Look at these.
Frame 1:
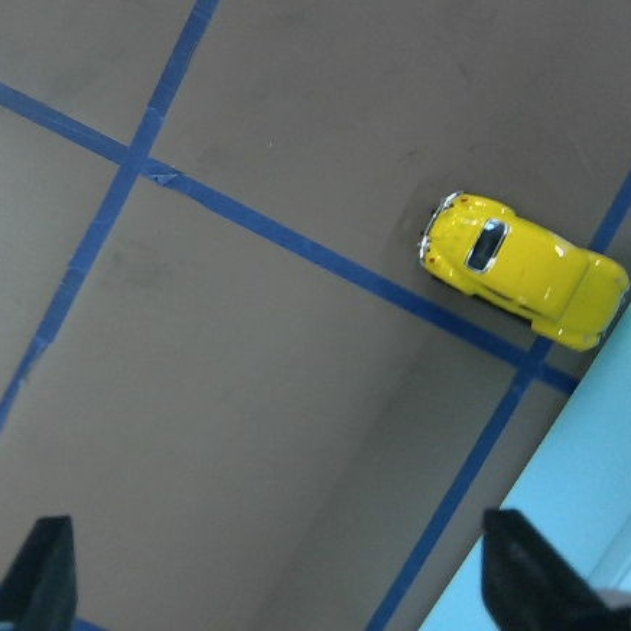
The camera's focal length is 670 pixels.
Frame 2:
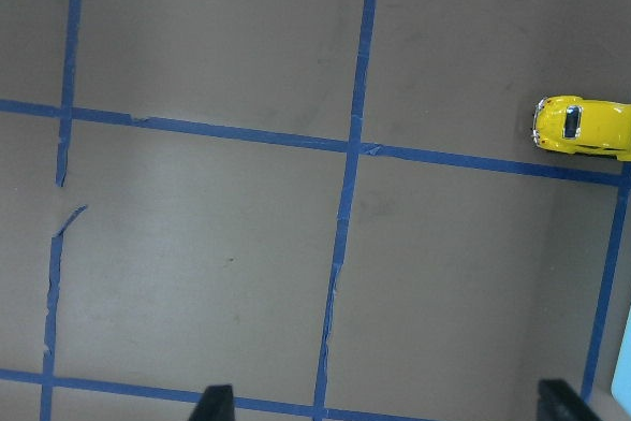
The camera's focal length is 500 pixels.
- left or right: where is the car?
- Right
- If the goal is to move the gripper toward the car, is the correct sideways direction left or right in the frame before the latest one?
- Right
